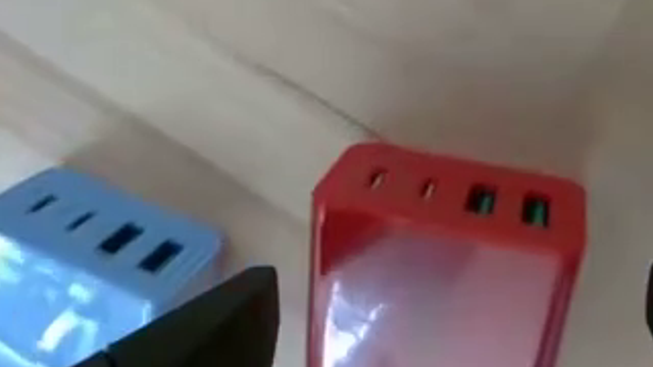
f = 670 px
After flipping this image so top swaps with bottom, is the red block located at (443, 337) on the left or right? Answer: Right.
Would cropping away the right half of this picture keep the red block located at (443, 337) in view? Answer: No.
Cropping away the half of the image with the blue block located at (88, 286), which half would be kept, left or right? Answer: Right.
